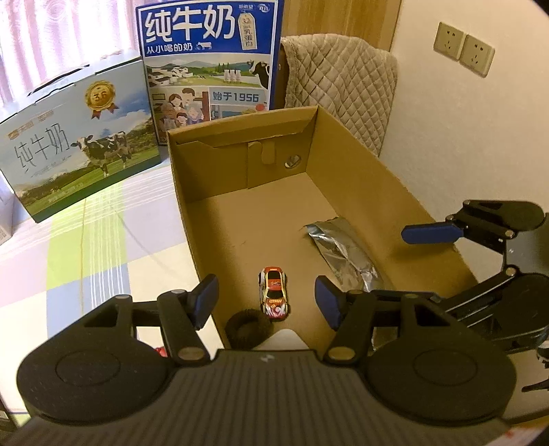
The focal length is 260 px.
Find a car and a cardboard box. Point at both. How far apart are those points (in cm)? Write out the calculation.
Car: pixel (273, 299), depth ≈ 27.0 cm
Cardboard box: pixel (246, 208), depth ≈ 37.4 cm
Difference in the image plane ≈ 11.0 cm
Depth difference = 37.4 - 27.0 = 10.4 cm
Total distance = sqrt(difference in the image plane^2 + depth difference^2) = sqrt(11.0^2 + 10.4^2) = 15.1 cm
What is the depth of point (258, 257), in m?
0.323
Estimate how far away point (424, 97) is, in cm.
56.6
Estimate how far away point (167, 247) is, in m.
0.325
